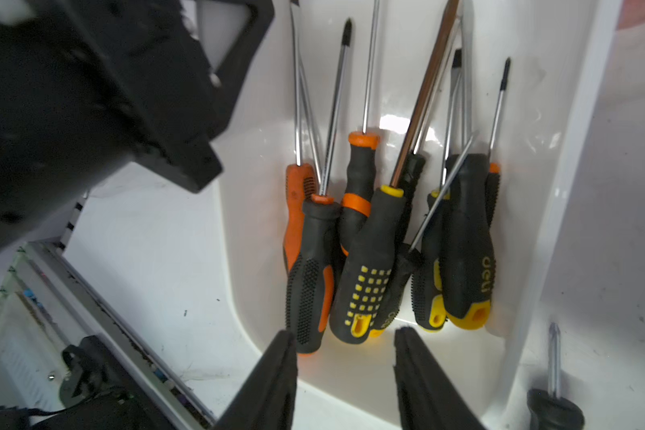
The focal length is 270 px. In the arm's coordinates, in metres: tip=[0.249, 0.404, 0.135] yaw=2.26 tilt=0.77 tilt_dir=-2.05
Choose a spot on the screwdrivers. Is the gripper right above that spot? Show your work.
Screwdrivers: pixel (362, 266)
Spot straight below the gripper: (392, 308)
Offset right in the picture ≈ -0.011 m
Offset up in the picture ≈ 0.025 m
Picture right, in the arm's axes = (cos(yaw), sin(yaw)) = (cos(2.26), sin(2.26)) = (-0.636, 0.772)
Picture up, in the arm's axes = (-sin(yaw), cos(yaw)) = (-0.772, -0.636)
Move = offset right × picture right + offset up × picture up = -0.011 × (-0.636, 0.772) + 0.025 × (-0.772, -0.636) = (-0.012, -0.024) m
Target = tip + move = (0.249, 0.404) + (-0.012, -0.024) = (0.237, 0.380) m
Distance to move = √((-0.012)² + (-0.024)²) = 0.027 m
Lined up (within 0.02 m)? 0.027 ≥ 0.02, so no
